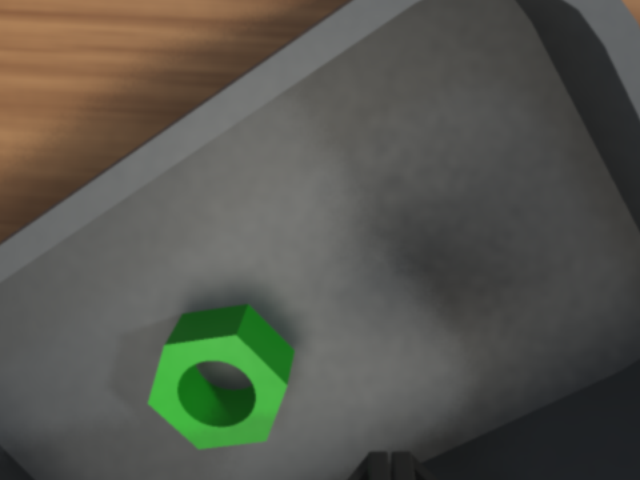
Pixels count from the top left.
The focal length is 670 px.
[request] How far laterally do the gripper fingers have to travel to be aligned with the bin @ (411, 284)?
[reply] right: 0.9 cm
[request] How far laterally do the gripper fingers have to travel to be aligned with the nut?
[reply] left: 5.5 cm
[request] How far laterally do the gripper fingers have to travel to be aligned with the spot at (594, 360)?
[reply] right: 6.9 cm
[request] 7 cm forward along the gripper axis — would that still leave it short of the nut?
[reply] nope
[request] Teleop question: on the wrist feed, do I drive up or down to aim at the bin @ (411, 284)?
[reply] up
